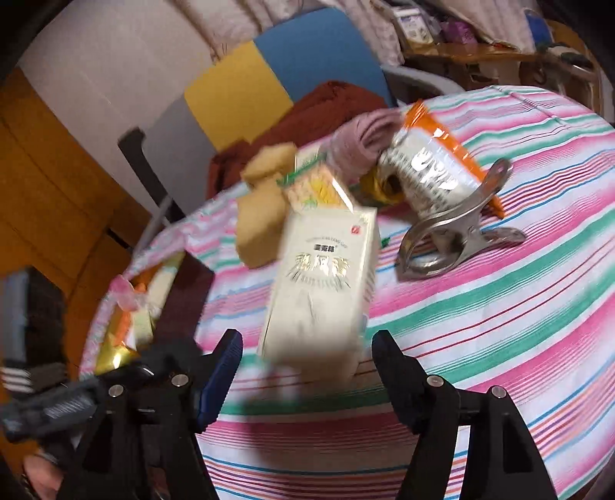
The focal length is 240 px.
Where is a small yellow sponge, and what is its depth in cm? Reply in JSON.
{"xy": [263, 209], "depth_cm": 23.2}
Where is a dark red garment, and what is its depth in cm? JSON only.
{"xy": [334, 103], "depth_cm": 56.8}
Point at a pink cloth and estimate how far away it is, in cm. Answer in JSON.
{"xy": [355, 146], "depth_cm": 16.4}
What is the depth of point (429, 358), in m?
0.128
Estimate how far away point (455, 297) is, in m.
0.140
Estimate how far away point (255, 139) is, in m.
0.677
